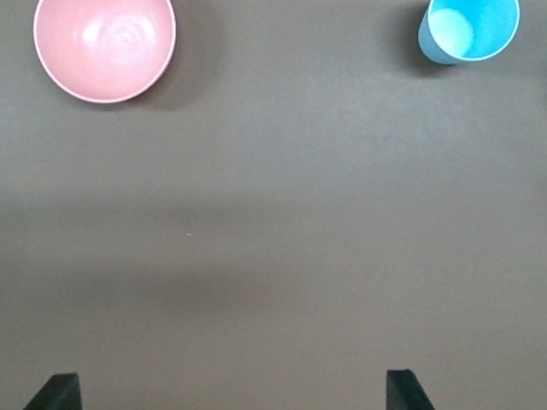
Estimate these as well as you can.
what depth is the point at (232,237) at about 543 millimetres
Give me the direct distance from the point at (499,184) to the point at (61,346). about 494 millimetres
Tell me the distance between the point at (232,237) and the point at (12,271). about 242 millimetres
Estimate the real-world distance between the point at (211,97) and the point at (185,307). about 223 millimetres
